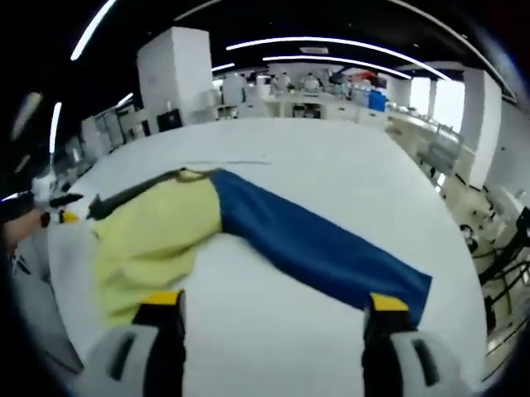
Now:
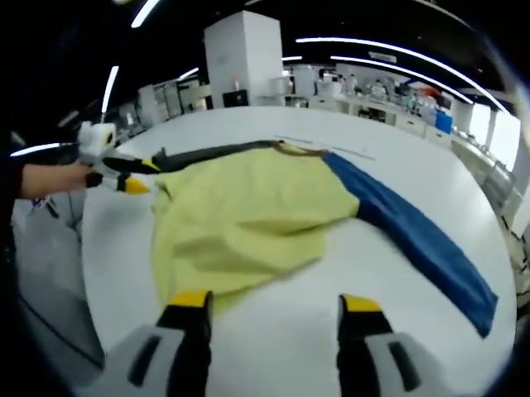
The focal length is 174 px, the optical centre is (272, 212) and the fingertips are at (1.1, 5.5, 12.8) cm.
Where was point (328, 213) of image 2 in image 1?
[196, 233]
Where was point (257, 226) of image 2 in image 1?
[146, 255]
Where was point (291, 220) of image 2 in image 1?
[166, 246]
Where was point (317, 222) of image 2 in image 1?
[187, 243]
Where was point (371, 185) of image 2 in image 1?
[250, 195]
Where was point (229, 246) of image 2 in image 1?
[129, 274]
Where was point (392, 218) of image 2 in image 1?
[253, 227]
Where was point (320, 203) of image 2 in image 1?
[192, 226]
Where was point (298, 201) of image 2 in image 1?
[176, 227]
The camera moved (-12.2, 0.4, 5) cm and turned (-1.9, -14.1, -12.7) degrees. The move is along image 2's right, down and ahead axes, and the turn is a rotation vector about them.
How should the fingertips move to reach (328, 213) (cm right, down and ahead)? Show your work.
Match in image 1: (196, 233)
Lens distortion: too large to triangulate
Depth: about 20.7 cm
Right of the camera: about 6.9 cm
Down from the camera: about 0.1 cm
Offset = (right, down, depth) - fingertips = (6.9, 0.1, 20.7) - (1.1, 5.5, 12.8) = (5.8, -5.4, 7.9) cm
If I closed now, would that point be between the fingertips? no
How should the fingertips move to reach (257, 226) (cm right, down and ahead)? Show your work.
Match in image 1: (146, 255)
Lens distortion: too large to triangulate
Depth: about 19.6 cm
Right of the camera = (x - centre x) * depth / focal length = (257 - 272) * 19.6 / 174 = -1.7 cm
Down from the camera = (y - centre y) * depth / focal length = (226 - 212) * 19.6 / 174 = 1.6 cm
Offset = (right, down, depth) - fingertips = (-1.7, 1.6, 19.6) - (1.1, 5.5, 12.8) = (-2.8, -3.9, 6.8) cm
If I closed now, would that point be between the fingertips? no
